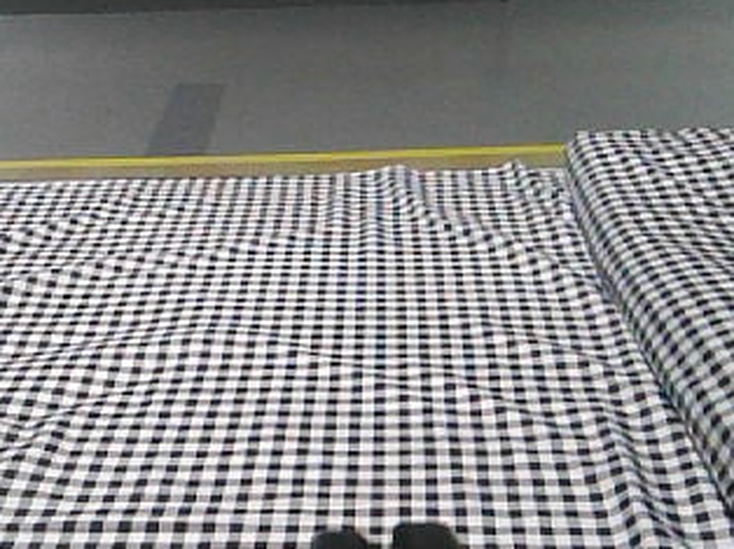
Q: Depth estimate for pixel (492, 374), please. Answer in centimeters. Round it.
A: 105
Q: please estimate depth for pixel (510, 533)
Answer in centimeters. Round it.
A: 84
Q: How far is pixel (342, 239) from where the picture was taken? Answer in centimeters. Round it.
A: 134
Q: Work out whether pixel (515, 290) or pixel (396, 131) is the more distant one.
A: pixel (396, 131)
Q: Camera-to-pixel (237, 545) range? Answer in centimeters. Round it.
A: 84
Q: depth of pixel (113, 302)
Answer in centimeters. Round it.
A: 120
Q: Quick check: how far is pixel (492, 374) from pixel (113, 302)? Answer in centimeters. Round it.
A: 41
